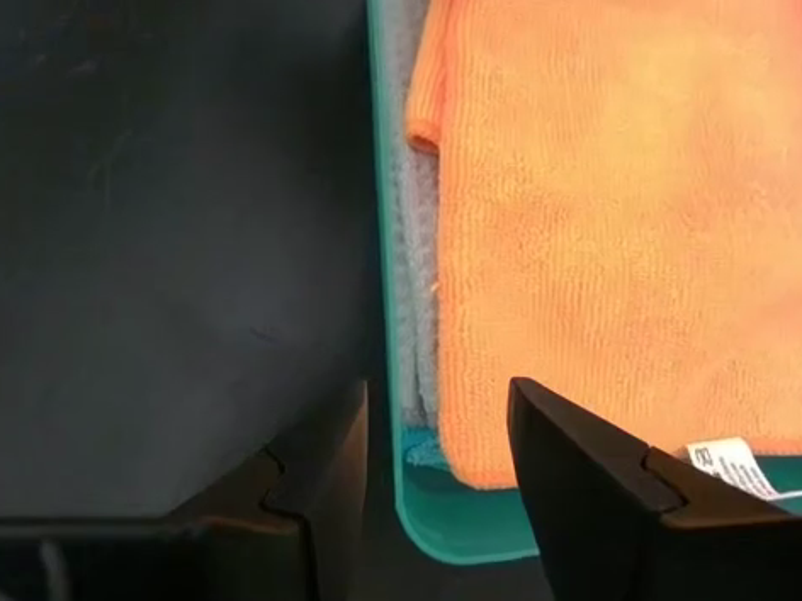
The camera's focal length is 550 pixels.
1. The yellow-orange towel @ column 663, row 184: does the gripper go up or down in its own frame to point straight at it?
up
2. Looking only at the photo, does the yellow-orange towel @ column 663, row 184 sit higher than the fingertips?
yes
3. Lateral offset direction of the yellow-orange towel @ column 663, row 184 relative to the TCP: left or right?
right
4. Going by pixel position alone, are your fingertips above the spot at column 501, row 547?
yes
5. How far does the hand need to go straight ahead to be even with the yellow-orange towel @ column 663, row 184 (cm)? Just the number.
8.7
